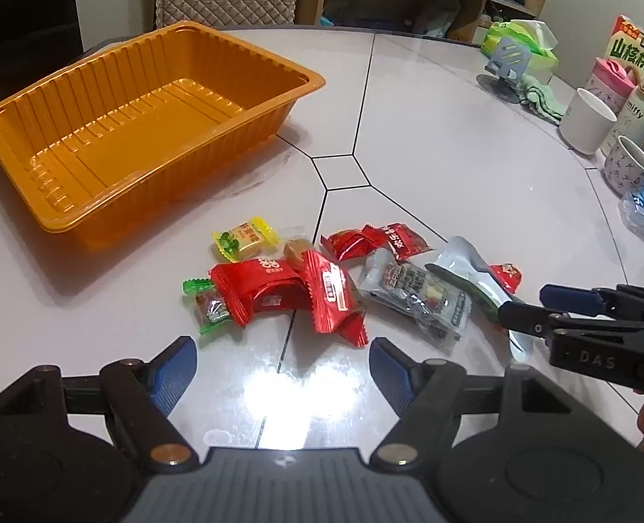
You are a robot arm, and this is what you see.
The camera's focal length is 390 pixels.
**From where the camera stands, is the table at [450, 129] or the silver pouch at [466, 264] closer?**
The silver pouch.

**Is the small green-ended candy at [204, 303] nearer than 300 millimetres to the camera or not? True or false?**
True.

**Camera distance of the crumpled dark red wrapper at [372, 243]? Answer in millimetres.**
292 millimetres.

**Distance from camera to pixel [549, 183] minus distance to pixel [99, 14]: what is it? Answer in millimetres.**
-565 millimetres.

